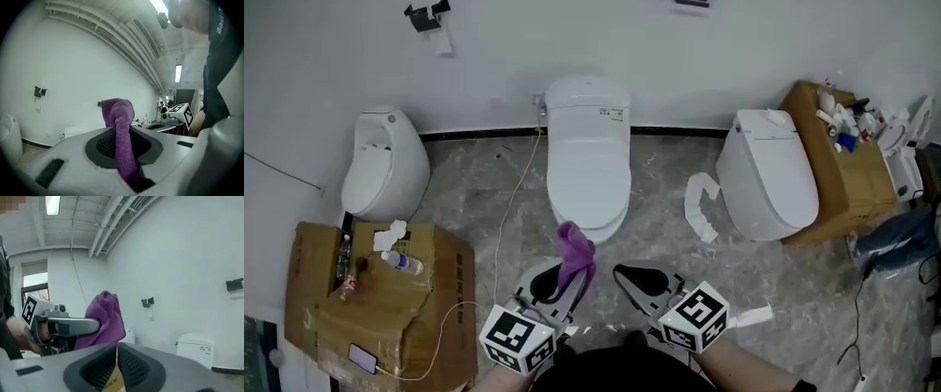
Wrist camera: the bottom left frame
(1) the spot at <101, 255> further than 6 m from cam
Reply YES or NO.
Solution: NO
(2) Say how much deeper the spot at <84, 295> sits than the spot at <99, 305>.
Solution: about 1.65 m
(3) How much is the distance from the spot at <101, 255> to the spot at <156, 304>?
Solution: about 2.03 m
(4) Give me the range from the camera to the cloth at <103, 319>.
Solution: about 0.13 m
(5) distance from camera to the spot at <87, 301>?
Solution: about 1.80 m
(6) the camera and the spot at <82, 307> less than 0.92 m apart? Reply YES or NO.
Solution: NO
